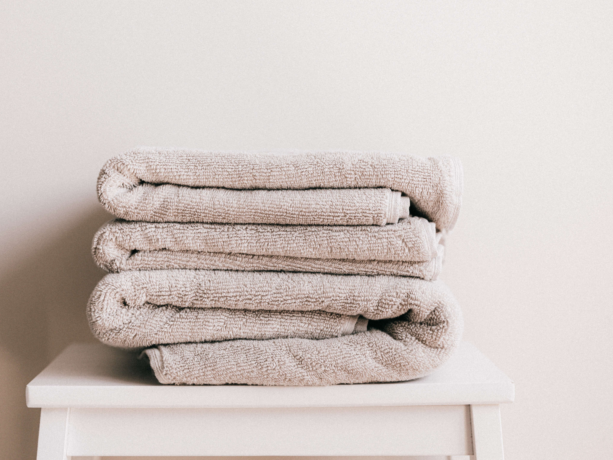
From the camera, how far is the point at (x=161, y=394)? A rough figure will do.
about 53 centimetres
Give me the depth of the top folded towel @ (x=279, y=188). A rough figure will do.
about 55 centimetres
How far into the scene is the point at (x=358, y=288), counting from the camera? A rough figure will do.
about 53 centimetres
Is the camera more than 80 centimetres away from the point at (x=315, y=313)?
no
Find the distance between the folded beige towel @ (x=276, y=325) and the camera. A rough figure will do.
about 54 centimetres
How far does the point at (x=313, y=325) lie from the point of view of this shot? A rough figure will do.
about 54 centimetres
